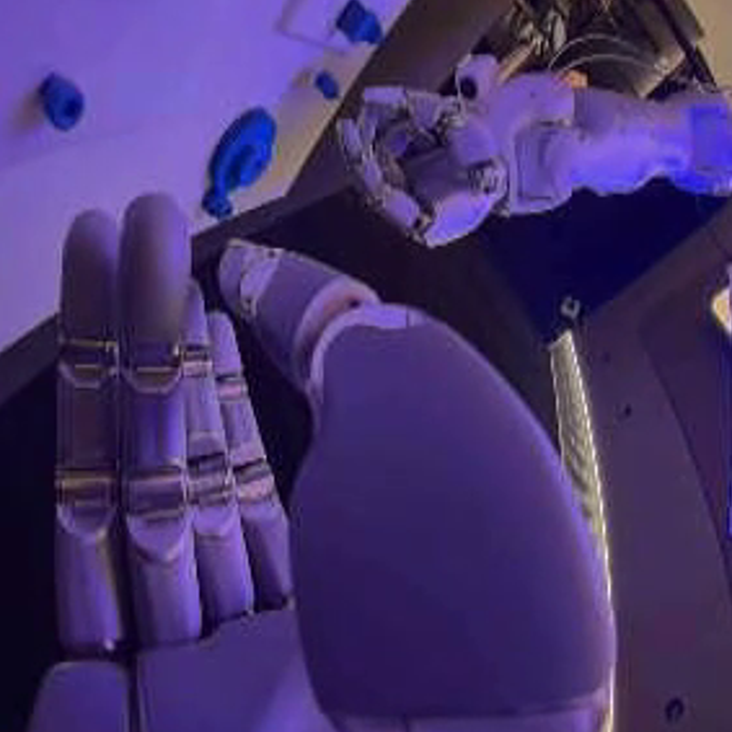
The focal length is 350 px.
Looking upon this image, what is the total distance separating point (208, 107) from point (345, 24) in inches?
4.23

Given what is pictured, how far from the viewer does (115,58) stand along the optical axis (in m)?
0.10

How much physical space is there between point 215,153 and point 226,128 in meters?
0.02

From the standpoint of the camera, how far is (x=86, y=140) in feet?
0.37

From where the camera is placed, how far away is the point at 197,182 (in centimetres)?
22.3

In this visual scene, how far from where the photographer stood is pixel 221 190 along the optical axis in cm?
23.7

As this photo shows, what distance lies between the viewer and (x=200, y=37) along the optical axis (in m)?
0.13

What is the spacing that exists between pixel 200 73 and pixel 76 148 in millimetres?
74

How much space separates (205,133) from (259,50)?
5.5 cm

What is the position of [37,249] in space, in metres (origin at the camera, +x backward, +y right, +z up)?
(-0.120, -0.160, 0.052)

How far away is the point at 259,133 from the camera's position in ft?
0.74

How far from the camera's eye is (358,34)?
206 millimetres

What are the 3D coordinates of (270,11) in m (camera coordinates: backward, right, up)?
(-0.156, -0.047, 0.162)

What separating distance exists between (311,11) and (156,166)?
125 mm

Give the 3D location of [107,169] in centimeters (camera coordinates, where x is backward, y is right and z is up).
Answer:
(-13.6, -12.8, 8.5)

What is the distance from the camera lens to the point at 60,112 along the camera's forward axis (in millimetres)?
74

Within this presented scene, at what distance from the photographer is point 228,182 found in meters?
0.24
